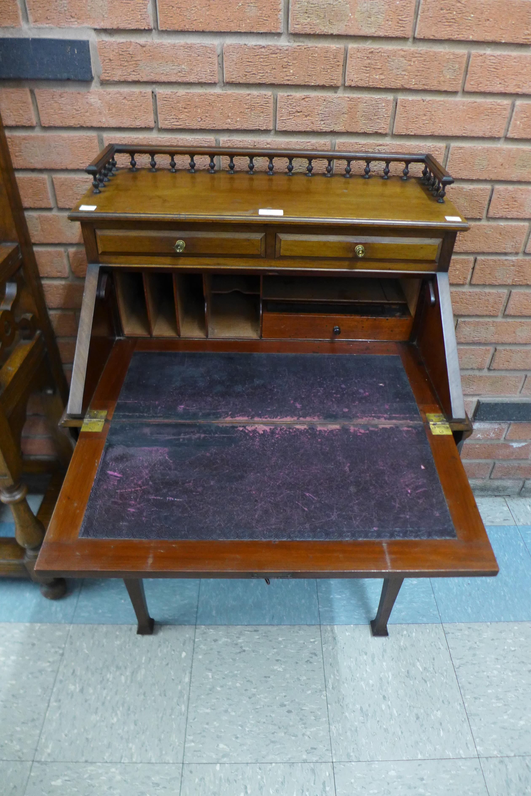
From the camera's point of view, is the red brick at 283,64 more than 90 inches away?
no

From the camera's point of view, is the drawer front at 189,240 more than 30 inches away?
yes

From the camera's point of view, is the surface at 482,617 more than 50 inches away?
yes

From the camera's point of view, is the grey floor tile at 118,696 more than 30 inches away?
yes

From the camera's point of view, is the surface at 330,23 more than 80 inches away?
no

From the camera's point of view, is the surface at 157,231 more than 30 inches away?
yes

